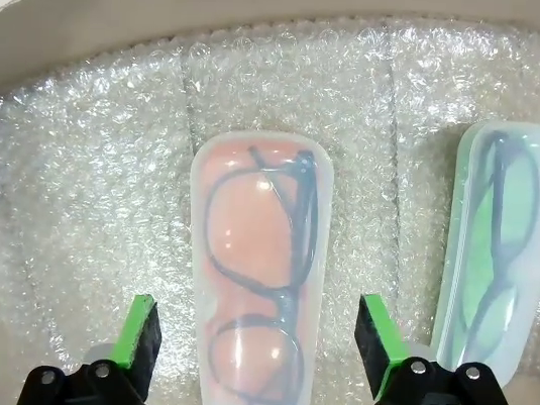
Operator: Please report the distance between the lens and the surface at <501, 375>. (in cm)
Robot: 17.1 cm or so.
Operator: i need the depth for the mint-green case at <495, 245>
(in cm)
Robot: I'd say 15.3 cm.
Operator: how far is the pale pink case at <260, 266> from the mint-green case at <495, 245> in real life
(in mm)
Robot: Close to 117 mm.
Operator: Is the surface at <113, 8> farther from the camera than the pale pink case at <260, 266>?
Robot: No.
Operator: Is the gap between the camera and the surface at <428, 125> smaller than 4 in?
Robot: No.
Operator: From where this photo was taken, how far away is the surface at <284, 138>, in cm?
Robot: Its depth is about 16.4 cm.
